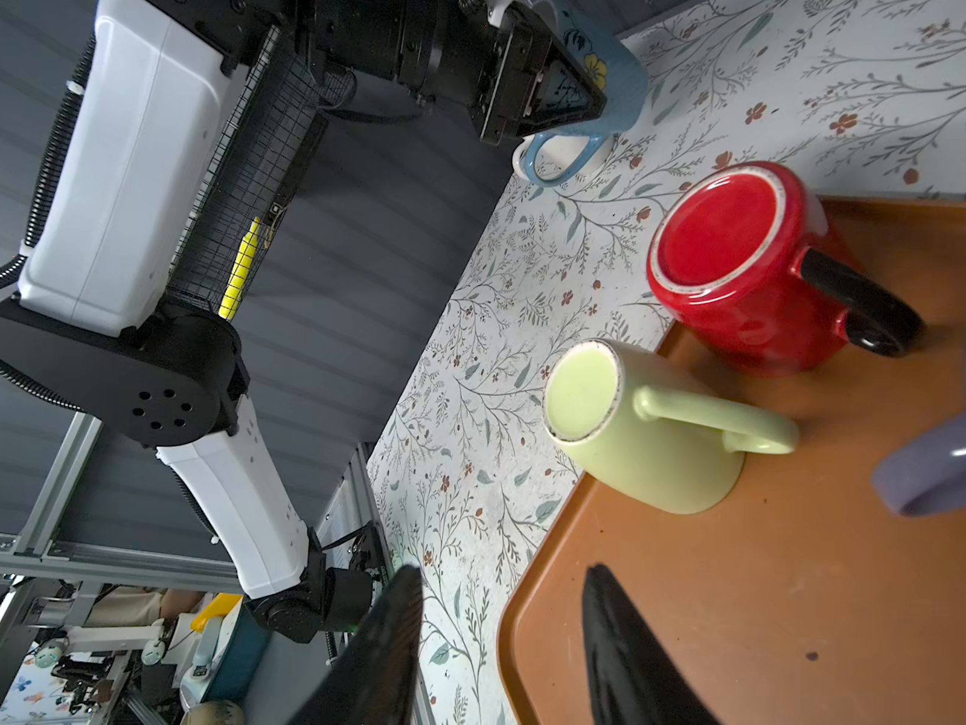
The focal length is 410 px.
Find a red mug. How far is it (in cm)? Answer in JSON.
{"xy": [755, 273], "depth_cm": 18.5}
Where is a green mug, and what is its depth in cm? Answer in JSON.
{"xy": [663, 441], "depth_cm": 20.4}
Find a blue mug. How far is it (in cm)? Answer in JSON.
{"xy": [618, 74], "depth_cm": 32.6}
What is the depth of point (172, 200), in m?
0.247
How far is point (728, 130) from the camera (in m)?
0.343
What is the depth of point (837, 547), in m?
0.193
